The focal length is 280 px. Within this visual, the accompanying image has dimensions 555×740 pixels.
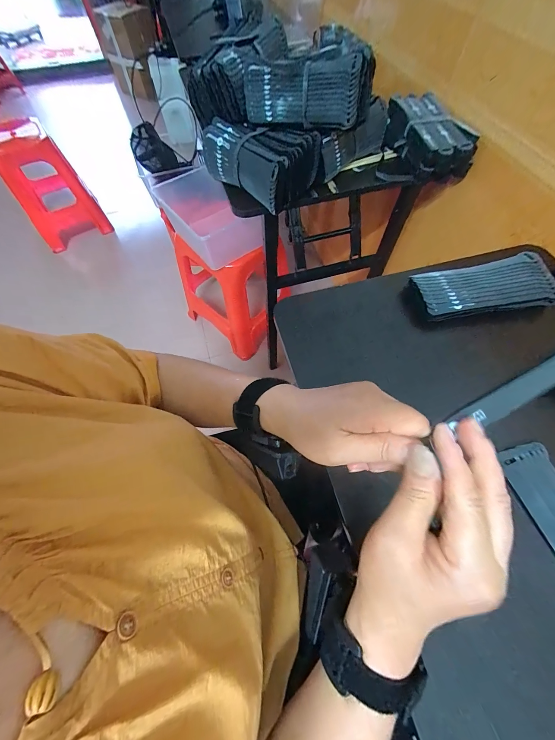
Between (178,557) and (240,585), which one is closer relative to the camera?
(178,557)

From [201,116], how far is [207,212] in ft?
1.52

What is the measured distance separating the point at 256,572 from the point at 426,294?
40.8cm

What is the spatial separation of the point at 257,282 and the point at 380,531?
4.505 feet

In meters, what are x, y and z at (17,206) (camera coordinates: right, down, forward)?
(-1.603, -1.008, 1.662)

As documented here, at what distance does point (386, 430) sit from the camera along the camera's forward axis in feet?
0.69

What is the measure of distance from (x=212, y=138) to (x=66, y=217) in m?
1.22

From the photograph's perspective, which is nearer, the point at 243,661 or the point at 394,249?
the point at 243,661

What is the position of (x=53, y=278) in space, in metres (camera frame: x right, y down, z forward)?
(-1.415, -0.578, 1.722)

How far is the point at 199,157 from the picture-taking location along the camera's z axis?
107.6cm

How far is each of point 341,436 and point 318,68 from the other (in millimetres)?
588

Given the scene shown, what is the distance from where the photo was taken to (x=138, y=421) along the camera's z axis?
255 mm

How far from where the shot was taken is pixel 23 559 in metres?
0.15

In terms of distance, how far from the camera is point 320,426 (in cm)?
22.3

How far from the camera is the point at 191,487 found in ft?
0.79

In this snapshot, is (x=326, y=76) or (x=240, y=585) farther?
(x=326, y=76)

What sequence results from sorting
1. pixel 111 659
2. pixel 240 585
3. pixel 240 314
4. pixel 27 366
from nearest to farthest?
pixel 111 659 < pixel 27 366 < pixel 240 585 < pixel 240 314

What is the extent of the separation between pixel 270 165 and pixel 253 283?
0.98 m

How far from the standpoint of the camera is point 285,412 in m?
0.25

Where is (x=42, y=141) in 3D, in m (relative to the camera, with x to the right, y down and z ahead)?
(-0.939, -0.910, 1.064)

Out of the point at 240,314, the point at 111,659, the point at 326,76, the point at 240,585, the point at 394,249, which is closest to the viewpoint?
the point at 111,659

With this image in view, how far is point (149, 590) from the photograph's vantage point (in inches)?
7.67

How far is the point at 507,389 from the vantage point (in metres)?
0.20
